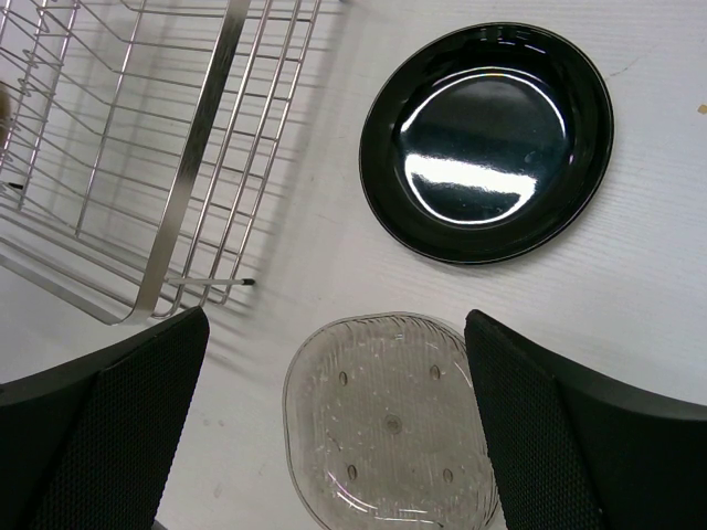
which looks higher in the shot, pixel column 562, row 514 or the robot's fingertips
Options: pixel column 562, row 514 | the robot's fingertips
the robot's fingertips

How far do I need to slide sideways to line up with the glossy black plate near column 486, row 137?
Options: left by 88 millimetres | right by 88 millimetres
right by 88 millimetres

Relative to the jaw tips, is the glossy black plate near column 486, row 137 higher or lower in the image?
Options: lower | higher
higher

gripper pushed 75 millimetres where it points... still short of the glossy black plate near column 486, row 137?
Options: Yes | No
Yes

